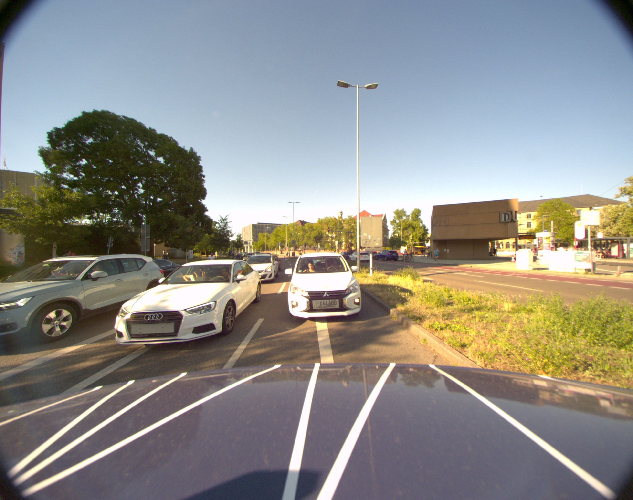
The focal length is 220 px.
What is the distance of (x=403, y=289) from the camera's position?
8.65m

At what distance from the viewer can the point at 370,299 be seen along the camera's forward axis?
22.4 feet

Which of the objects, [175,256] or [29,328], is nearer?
[29,328]

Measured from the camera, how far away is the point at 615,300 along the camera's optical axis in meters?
6.98

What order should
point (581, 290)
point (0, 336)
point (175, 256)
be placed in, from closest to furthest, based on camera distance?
1. point (0, 336)
2. point (581, 290)
3. point (175, 256)

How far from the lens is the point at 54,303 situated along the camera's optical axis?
4.22 metres

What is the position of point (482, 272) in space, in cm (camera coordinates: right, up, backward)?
(1116, -137, -1506)

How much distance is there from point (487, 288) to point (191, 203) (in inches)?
1294

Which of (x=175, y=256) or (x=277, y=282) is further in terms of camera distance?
(x=175, y=256)

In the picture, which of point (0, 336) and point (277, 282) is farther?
point (277, 282)

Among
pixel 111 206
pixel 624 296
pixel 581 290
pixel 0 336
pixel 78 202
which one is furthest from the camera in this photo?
pixel 111 206

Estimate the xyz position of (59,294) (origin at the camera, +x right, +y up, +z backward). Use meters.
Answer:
(-5.09, -0.83, -4.39)

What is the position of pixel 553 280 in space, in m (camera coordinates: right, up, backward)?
(11.61, -1.39, -10.92)

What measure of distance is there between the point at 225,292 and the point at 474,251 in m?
36.8

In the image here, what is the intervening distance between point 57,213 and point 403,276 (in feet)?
49.6

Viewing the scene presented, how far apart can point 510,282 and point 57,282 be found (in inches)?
661

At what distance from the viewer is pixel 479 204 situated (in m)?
28.4

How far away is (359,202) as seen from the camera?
1410 centimetres

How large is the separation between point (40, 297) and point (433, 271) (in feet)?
61.5

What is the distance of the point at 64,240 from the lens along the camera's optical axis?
32.2 feet

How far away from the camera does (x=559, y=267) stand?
13744mm

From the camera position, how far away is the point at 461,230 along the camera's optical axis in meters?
29.3

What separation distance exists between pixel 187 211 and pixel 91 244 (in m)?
15.9
